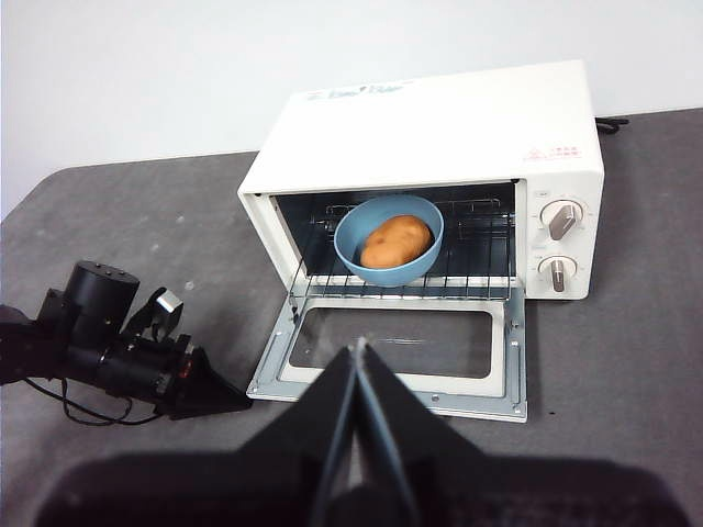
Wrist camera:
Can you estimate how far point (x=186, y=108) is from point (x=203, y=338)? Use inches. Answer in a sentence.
A straight line from point (x=203, y=338) to point (x=186, y=108) would be 19.1in long.
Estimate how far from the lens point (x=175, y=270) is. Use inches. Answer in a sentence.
The camera sees point (x=175, y=270) at a depth of 30.2in.
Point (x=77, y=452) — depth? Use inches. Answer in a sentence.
The estimated depth of point (x=77, y=452) from the camera is 22.8in.
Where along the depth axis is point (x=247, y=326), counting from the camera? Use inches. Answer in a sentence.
Measured from the camera, point (x=247, y=326) is 26.0in away.
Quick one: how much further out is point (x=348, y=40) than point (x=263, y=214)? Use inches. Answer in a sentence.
Subtracting the depth of point (x=263, y=214) from that of point (x=348, y=40) gives 9.6in.
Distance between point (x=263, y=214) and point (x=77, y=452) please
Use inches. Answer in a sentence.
Measured point to point, point (x=263, y=214) and point (x=77, y=452) are 14.0in apart.
